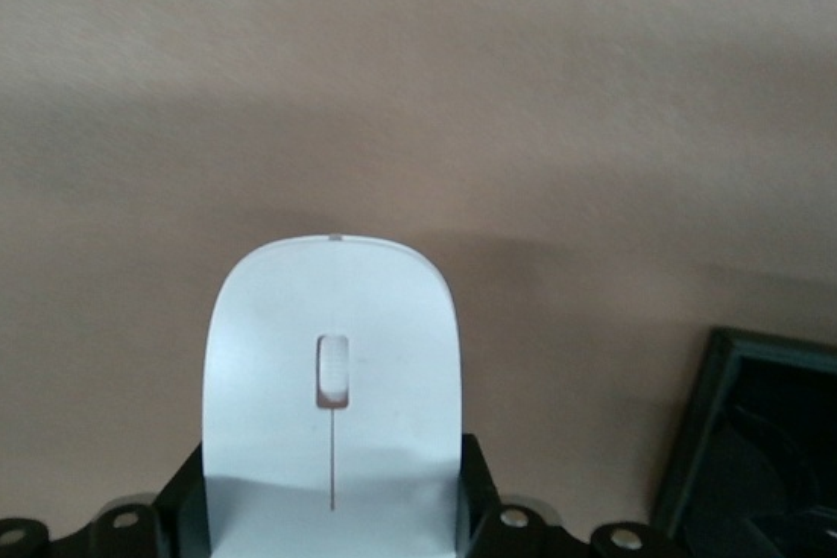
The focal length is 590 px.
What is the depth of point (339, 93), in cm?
18.6
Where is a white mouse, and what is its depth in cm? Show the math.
Pixel: (331, 426)
Opposite edges: (204, 426), (461, 426)
Span in the image = 461 - 204 = 257 px
Real span ≈ 5.6 cm
Depth = focal length · real span / span in the image = 590 · 5.6 / 257 = 12.9 cm
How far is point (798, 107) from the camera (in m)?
0.171
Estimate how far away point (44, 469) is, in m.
0.231
